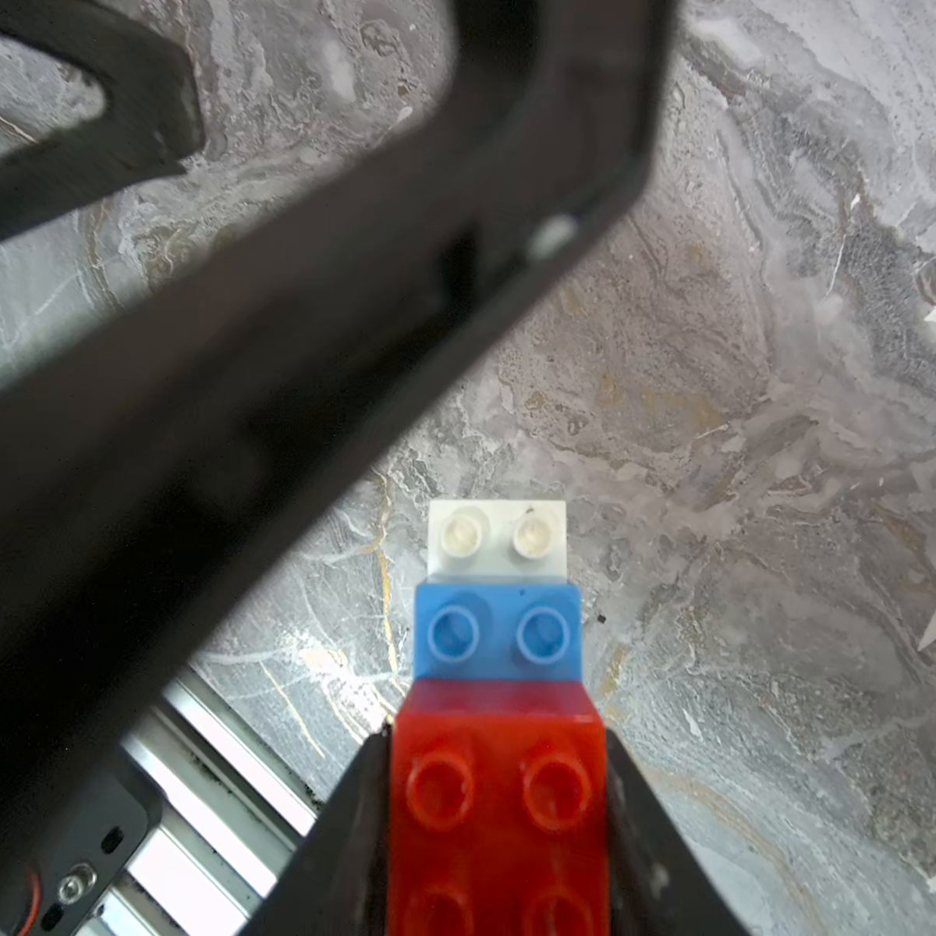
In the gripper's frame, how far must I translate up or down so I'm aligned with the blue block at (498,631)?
0.022 meters up
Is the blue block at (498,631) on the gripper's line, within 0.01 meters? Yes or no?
no
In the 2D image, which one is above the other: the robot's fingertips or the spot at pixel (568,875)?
the robot's fingertips
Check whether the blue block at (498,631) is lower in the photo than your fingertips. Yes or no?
no
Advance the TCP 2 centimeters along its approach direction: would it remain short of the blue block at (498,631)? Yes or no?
no
